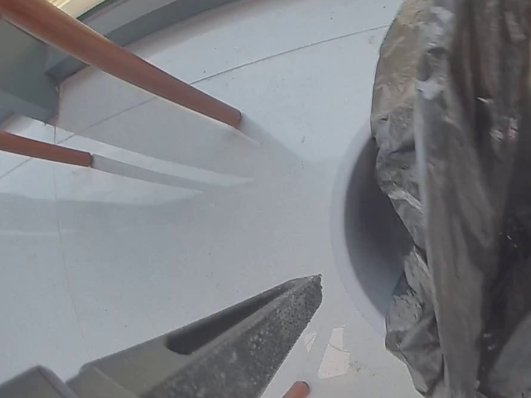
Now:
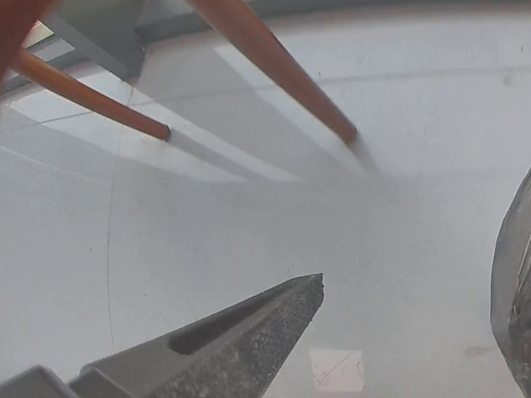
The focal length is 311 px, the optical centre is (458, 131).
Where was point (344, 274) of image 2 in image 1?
[259, 248]
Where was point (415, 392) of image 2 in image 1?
[345, 343]
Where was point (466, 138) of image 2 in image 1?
[343, 101]
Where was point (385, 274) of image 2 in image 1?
[292, 240]
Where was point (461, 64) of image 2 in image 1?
[331, 34]
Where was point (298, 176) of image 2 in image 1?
[204, 169]
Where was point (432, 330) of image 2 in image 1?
[344, 283]
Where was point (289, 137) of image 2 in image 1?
[191, 136]
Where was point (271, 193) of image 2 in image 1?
[185, 190]
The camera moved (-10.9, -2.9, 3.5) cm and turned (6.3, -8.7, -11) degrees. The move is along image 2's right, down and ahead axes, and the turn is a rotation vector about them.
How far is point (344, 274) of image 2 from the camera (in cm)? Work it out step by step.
Match in image 1: (259, 248)
Lens distortion: too large to triangulate
Depth by eye ~ 37.7 cm
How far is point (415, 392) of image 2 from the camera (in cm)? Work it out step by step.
Match in image 1: (345, 343)
Lens distortion: too large to triangulate
Depth by eye ~ 33.2 cm
